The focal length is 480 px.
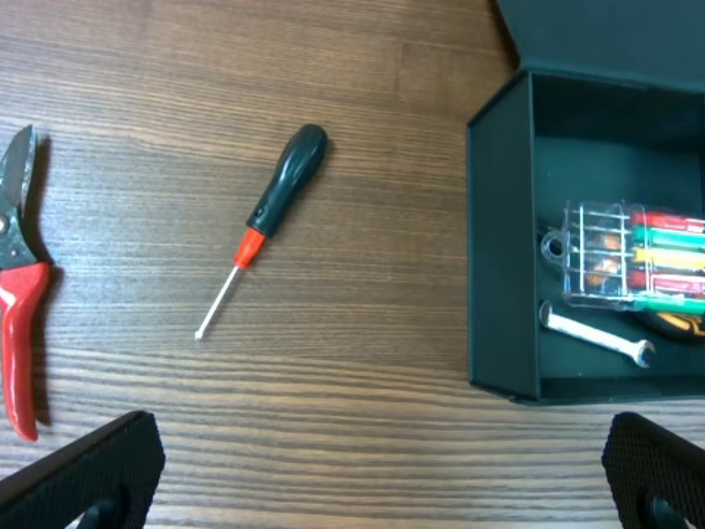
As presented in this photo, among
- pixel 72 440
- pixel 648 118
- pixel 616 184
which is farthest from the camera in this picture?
pixel 616 184

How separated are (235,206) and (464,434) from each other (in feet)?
0.675

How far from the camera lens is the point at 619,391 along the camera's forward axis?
0.259 m

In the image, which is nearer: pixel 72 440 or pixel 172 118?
pixel 72 440

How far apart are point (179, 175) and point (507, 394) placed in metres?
0.231

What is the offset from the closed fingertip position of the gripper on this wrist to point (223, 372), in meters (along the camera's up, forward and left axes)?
(-0.030, 0.193, 0.081)

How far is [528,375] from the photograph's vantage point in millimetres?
239

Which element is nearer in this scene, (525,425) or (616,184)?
(525,425)

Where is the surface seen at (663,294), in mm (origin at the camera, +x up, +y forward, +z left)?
(-20, 296, -203)

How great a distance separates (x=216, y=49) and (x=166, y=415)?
0.226 m

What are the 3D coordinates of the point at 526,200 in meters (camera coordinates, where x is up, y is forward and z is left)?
(0.034, 0.247, -0.092)

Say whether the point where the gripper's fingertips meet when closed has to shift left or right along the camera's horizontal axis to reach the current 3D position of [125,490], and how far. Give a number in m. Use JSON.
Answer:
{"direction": "left", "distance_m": 0.046}

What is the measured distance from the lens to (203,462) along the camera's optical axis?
0.281m

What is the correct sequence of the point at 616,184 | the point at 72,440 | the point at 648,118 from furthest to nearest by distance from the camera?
the point at 616,184 > the point at 648,118 > the point at 72,440

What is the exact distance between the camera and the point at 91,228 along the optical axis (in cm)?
28.6

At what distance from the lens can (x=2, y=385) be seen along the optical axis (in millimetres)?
271

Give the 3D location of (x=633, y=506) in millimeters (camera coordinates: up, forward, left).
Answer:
(-44, 82, -51)

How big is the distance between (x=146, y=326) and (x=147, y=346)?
0.036 feet

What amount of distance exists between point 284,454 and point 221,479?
0.124 feet

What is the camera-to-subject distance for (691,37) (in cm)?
29.5

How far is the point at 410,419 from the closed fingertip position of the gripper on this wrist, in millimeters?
218

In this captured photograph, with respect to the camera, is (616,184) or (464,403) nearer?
(464,403)

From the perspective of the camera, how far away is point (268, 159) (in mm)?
306

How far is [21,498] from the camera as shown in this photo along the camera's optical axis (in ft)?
0.210

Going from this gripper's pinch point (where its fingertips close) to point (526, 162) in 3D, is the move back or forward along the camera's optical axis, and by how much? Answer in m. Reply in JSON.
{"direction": "forward", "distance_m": 0.153}

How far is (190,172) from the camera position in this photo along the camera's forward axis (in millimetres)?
298

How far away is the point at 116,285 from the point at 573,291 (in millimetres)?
274
